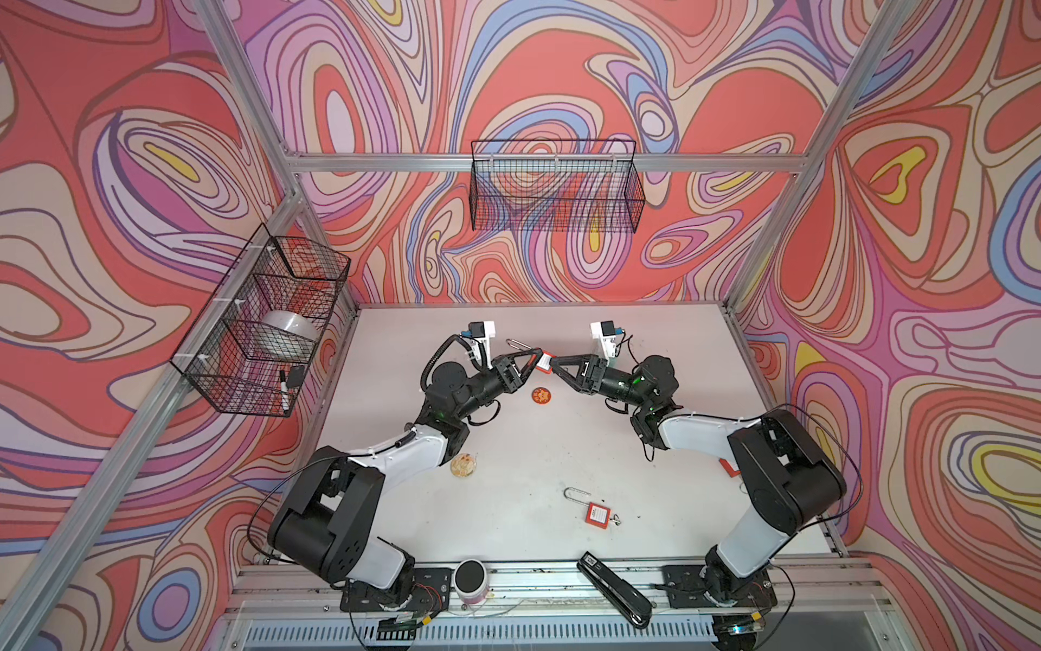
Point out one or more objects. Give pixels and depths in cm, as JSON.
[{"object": "back black wire basket", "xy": [580, 185], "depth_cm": 100.4}, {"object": "black stapler tool", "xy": [634, 607], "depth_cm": 67.6}, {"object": "round black white speaker", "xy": [470, 575], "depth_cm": 71.4}, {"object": "red star badge", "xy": [541, 395], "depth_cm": 102.3}, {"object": "side black wire basket", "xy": [246, 352], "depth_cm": 75.0}]
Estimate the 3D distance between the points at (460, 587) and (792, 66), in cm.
119.8
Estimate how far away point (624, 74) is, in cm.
82.8
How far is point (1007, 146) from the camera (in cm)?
55.4
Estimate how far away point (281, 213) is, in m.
0.894
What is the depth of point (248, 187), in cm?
81.5
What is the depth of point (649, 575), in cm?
77.5
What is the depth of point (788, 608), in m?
0.686
